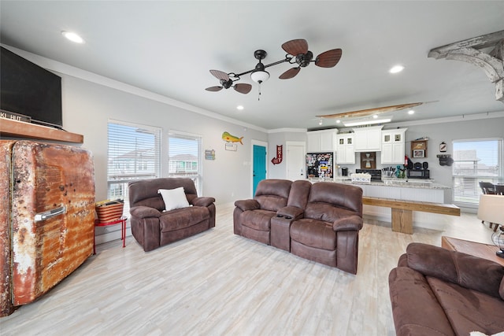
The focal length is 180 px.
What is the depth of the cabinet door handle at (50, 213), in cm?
170.2
